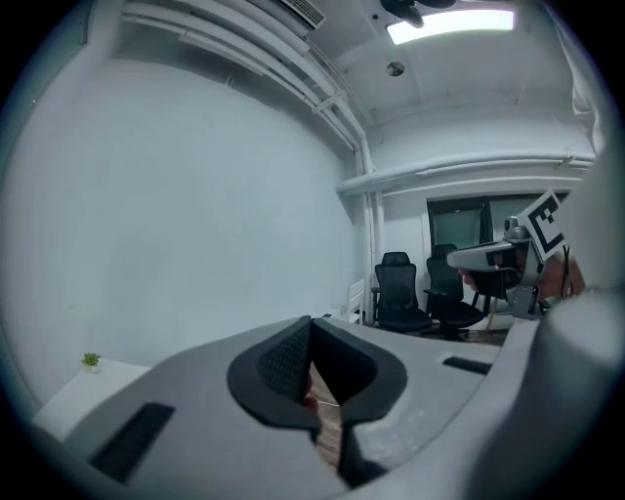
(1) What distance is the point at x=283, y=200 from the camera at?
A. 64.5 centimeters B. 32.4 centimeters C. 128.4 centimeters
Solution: C
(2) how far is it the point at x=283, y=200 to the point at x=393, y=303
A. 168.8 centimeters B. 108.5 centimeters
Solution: A
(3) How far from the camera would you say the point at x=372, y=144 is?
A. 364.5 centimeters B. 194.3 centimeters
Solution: B
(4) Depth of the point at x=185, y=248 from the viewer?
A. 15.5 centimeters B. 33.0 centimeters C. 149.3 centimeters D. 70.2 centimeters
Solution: D
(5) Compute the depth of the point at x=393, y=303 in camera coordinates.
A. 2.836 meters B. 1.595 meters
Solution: B
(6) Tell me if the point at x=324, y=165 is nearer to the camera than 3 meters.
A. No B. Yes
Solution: B
